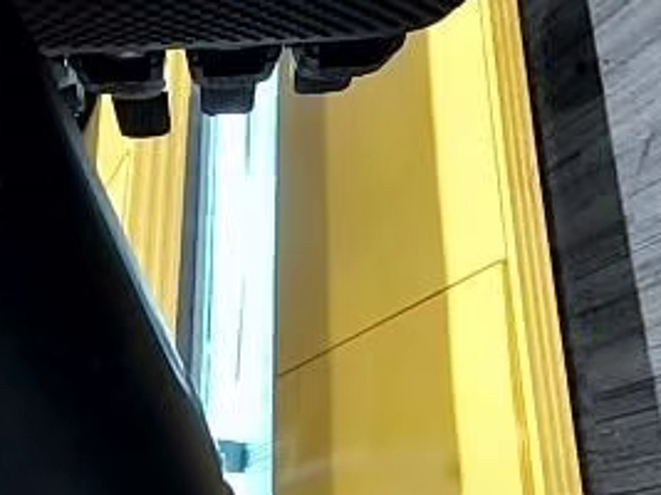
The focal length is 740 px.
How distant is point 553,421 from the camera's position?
0.715 meters

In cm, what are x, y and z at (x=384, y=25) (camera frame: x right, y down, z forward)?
(0.5, -2.4, 8.9)

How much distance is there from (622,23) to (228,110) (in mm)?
955

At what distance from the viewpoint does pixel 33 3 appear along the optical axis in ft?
0.239

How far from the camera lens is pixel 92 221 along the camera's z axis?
0.070 meters

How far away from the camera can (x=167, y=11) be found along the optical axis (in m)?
0.079

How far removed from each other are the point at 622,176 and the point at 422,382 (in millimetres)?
332

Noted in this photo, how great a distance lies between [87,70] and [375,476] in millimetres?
795

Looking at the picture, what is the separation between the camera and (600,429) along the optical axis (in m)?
0.878

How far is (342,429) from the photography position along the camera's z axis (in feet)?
3.016

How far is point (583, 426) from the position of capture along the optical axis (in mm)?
896

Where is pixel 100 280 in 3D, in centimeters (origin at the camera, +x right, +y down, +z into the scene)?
(-2.2, 0.3, 7.1)

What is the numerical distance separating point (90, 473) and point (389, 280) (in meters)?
0.857

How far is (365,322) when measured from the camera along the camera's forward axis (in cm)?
93.8

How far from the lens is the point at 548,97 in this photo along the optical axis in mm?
1070

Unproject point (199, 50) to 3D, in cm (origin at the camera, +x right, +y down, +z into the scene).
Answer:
(-2.2, -3.2, 12.4)
